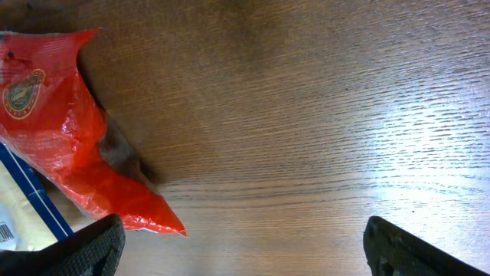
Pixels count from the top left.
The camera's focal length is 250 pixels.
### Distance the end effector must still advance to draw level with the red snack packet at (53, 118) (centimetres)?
6.4

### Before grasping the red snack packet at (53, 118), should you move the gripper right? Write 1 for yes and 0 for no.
0

